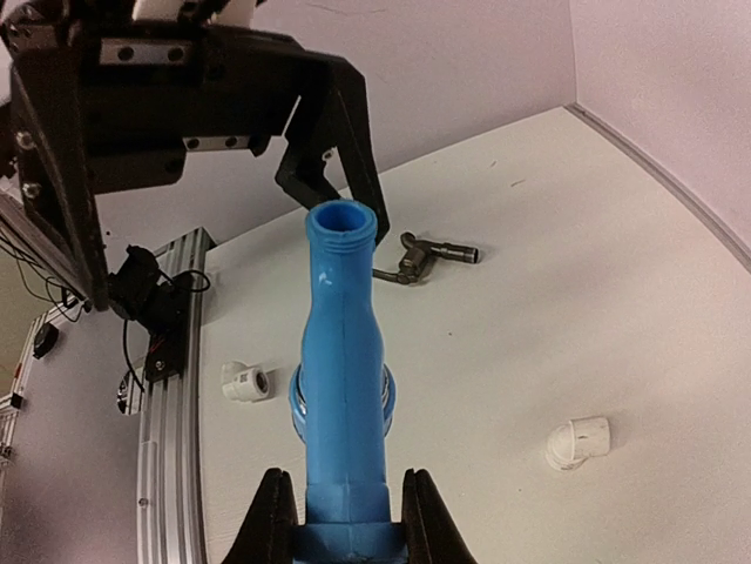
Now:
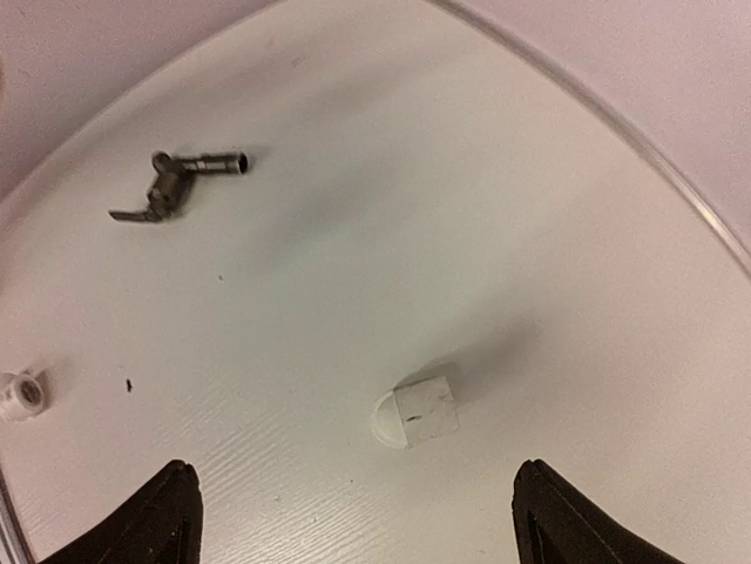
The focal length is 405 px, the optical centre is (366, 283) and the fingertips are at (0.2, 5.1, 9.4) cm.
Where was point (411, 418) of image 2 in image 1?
[581, 436]
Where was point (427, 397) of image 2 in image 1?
[593, 425]
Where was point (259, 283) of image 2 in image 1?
[479, 343]
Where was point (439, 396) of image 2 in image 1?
[601, 426]
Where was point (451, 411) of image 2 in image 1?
[607, 437]
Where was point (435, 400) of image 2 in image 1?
[598, 427]
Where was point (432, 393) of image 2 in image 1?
[597, 423]
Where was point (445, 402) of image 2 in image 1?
[604, 430]
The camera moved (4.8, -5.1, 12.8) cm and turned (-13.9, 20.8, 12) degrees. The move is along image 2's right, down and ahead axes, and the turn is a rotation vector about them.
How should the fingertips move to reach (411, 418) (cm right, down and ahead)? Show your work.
Match in image 1: (581, 436)
Lens distortion: too large to triangulate
Estimated depth ≈ 20.5 cm
Right of the camera ≈ 2.4 cm
Down from the camera ≈ 7.1 cm
From the fingertips = (right, down, depth) - fingertips = (2.4, 7.1, 20.5) - (0.2, 5.1, 9.4) = (2.2, 2.0, 11.1) cm
Would the fingertips close on that exact spot? no
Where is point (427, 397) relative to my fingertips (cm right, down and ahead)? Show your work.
Match in image 1: (593, 425)
Lens distortion: too large to triangulate
Estimated depth ≈ 20.9 cm
Right of the camera ≈ 3.3 cm
Down from the camera ≈ 6.1 cm
From the fingertips = (right, down, depth) - fingertips = (3.3, 6.1, 20.9) - (0.2, 5.1, 9.4) = (3.1, 1.0, 11.5) cm
Would the fingertips close on that exact spot? no
